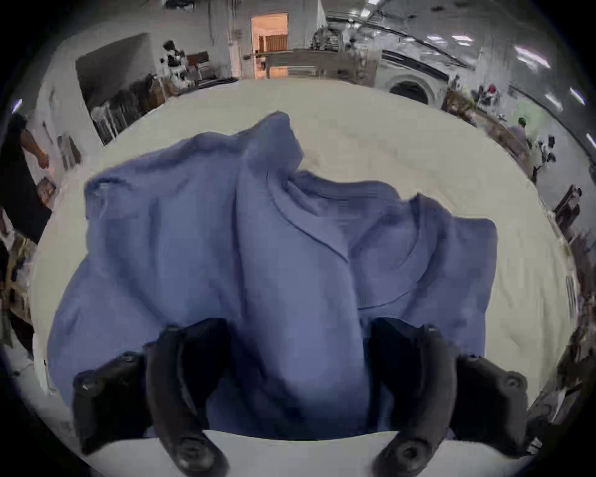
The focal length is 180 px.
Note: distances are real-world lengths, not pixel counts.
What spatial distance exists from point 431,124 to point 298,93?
391 mm

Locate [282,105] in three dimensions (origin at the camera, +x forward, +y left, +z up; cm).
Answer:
(29.2, 3.2, 27.0)

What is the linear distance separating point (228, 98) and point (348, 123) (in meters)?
0.34

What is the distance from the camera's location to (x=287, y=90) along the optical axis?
38.6 cm

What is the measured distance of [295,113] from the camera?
0.858ft

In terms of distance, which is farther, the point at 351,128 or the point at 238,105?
the point at 238,105

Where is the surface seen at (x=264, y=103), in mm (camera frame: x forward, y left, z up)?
(303, 73, 292)

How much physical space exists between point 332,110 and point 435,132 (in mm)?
281

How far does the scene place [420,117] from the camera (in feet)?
1.19

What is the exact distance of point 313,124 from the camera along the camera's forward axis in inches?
9.29

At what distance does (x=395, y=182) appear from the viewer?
0.563ft

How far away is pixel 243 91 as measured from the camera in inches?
15.43

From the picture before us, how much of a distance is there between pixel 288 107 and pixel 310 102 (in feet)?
0.22

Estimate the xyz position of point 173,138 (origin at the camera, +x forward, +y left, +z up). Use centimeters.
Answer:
(23.1, 22.3, 17.9)

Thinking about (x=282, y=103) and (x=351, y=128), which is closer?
(x=351, y=128)

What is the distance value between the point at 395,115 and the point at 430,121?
6.77 inches

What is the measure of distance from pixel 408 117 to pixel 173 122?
22.86 inches

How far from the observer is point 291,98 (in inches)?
12.86

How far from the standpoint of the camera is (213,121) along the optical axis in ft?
0.83

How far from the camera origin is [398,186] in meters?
0.17
